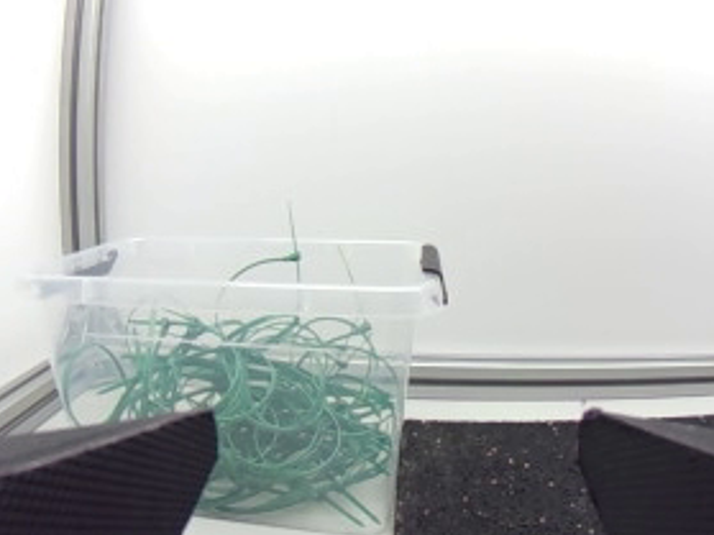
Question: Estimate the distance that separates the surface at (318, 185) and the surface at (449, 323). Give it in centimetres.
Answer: Approximately 20.8 centimetres.

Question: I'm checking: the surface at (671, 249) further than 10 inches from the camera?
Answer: Yes.

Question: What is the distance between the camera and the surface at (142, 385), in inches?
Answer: Approximately 13.9 inches.

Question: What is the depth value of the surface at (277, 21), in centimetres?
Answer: Approximately 59.0 centimetres.

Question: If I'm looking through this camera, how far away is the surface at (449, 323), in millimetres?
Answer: Approximately 633 millimetres.

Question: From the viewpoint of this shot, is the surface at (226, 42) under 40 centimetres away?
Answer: No.

